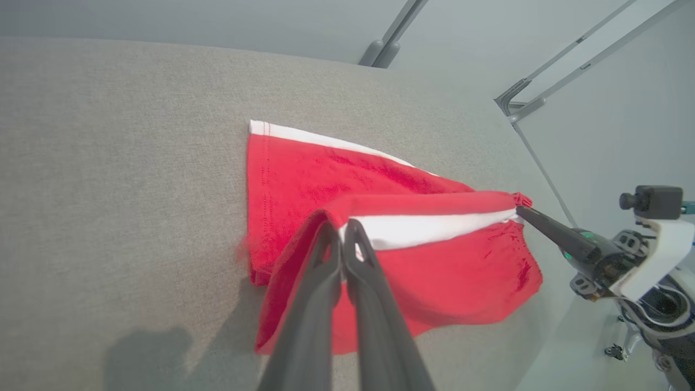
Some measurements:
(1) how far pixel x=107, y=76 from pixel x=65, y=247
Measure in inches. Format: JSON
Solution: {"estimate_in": 5.9}
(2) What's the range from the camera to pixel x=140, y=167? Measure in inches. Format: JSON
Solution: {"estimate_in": 7.6}
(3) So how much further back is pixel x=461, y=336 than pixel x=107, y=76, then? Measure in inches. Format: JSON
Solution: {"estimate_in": 3.0}
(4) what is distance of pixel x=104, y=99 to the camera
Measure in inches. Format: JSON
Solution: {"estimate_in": 7.9}
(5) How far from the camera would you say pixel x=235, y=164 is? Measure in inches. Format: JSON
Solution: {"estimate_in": 9.2}
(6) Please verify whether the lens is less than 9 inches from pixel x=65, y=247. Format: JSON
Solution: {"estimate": true}
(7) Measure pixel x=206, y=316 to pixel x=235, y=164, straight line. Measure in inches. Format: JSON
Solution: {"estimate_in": 4.9}
